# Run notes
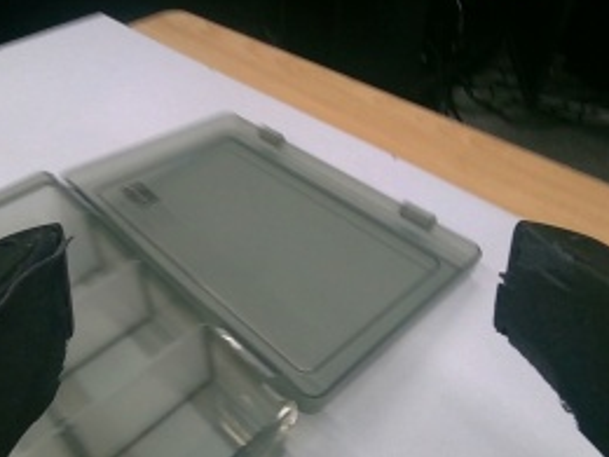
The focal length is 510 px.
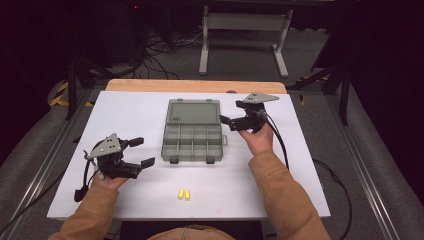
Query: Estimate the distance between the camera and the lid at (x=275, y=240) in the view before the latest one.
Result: Approximately 29.5 cm.
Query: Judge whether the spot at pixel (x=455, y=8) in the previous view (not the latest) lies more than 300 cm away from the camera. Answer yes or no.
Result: no
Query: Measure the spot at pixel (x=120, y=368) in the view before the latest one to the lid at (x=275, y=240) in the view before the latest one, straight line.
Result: About 11.1 cm, straight-line.
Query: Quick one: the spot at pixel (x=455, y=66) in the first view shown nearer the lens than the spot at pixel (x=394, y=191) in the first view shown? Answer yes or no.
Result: no
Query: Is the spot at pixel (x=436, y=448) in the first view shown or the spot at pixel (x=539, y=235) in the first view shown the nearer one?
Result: The spot at pixel (x=539, y=235) in the first view shown is closer to the camera.
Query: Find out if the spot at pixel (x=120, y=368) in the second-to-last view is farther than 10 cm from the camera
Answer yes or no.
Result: yes
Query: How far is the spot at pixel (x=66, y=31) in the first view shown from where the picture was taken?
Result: It's about 51.7 cm away.
